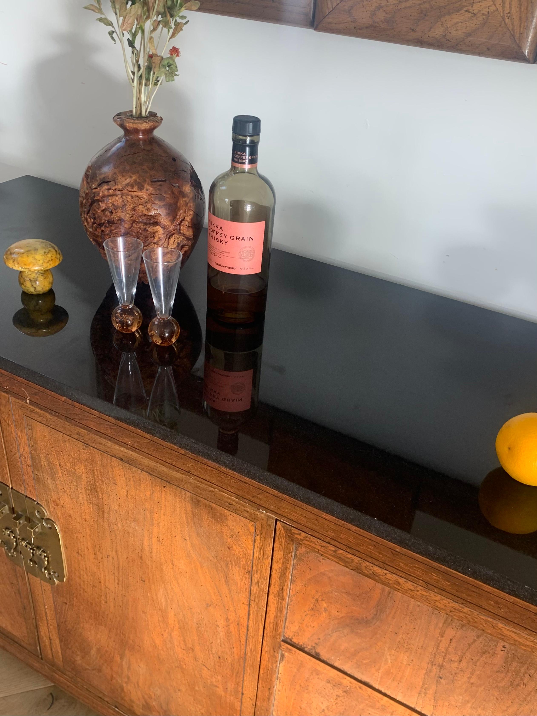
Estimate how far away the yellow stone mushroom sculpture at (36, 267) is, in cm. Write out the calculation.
Endpoints: (3, 258), (62, 258)
Real size: about 9.1 cm
Size in the image = 62 - 3 = 59 px
Focal length: about 610 px
Depth = focal length * real size / size in the image = 610 * 9.1 / 59 = 94.1 cm
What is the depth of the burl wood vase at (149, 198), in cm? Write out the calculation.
Endpoints: (150, 111), (150, 247)
Real size: about 20.7 cm
Size in the image = 247 - 111 = 136 px
Depth = focal length * real size / size in the image = 610 * 20.7 / 136 = 92.8 cm
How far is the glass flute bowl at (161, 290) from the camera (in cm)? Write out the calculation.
Endpoints: (162, 247), (162, 345)
Real size: about 13.9 cm
Size in the image = 345 - 247 = 98 px
Depth = focal length * real size / size in the image = 610 * 13.9 / 98 = 86.5 cm
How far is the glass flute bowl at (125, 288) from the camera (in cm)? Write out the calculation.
Endpoints: (123, 236), (123, 332)
Real size: about 13.7 cm
Size in the image = 332 - 236 = 96 px
Depth = focal length * real size / size in the image = 610 * 13.7 / 96 = 87.1 cm
